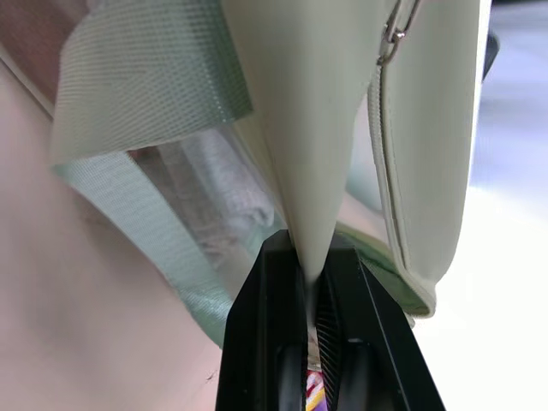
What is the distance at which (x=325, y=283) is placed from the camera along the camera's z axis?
0.07 meters

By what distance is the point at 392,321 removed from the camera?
63mm

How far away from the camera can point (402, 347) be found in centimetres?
6.0

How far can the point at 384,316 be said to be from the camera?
63 mm

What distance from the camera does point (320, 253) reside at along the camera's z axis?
7.1 centimetres

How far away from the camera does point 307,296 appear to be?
0.07 meters

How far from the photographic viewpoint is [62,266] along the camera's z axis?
0.18 m
